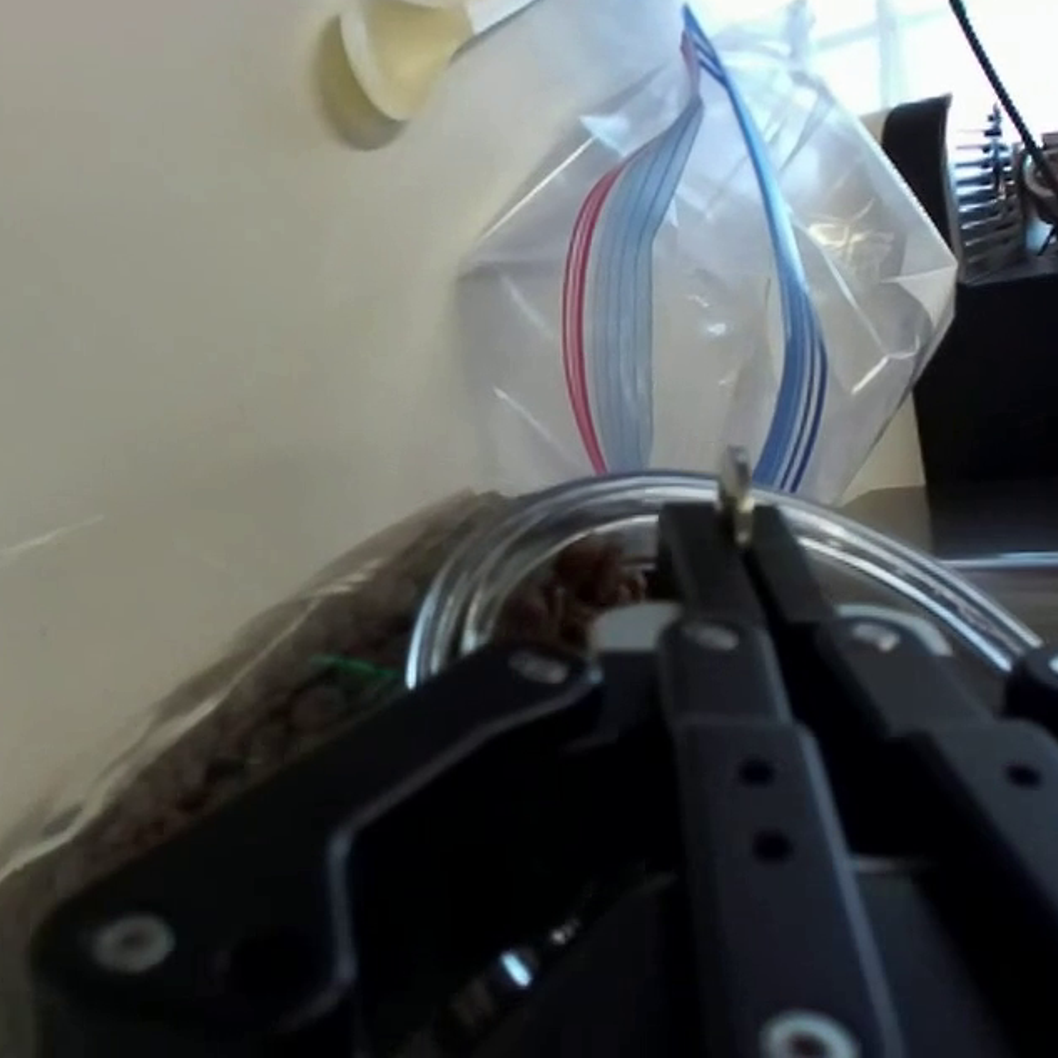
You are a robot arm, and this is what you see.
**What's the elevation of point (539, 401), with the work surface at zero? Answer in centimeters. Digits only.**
1.5

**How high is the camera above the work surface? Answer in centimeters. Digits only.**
22.2

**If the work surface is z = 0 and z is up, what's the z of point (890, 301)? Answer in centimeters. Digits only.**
10.2

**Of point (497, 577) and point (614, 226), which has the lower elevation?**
point (614, 226)

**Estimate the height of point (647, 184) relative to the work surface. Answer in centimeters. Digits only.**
5.8

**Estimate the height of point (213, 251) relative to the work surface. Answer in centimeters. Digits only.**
0.0

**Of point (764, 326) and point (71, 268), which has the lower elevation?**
point (71, 268)

